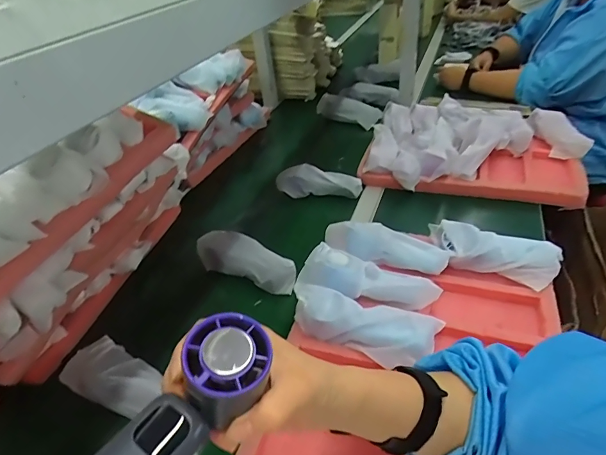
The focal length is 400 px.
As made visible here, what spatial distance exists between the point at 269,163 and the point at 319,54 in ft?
1.41

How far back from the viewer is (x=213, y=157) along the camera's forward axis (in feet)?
3.29

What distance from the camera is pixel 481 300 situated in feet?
1.89

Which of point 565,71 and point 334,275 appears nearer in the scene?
point 334,275

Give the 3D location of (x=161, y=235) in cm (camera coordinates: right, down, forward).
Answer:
(-28.1, 1.6, 78.7)

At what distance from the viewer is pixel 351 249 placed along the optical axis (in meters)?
0.63

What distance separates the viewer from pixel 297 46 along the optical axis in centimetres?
122.7

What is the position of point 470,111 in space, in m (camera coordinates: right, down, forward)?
(0.398, -0.274, 0.938)

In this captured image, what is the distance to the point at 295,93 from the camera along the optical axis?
4.290 feet

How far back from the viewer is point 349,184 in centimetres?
82.5

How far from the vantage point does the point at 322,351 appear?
0.52m

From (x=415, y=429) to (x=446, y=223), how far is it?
1.138 feet

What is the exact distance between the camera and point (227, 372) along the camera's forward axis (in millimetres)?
222

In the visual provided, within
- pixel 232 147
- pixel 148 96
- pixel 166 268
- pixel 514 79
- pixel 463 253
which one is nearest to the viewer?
pixel 463 253

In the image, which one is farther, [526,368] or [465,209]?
[465,209]

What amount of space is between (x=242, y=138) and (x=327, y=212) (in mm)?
356

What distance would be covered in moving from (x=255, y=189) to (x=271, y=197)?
0.204 ft

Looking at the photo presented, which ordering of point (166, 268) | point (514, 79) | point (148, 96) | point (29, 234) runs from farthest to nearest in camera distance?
1. point (514, 79)
2. point (148, 96)
3. point (166, 268)
4. point (29, 234)

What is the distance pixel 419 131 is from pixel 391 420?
0.74 m

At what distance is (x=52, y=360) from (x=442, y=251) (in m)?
0.59

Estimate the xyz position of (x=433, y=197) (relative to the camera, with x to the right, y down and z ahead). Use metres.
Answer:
(0.275, -0.063, 0.833)

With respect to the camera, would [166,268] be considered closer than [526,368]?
No

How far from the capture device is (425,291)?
21.16 inches
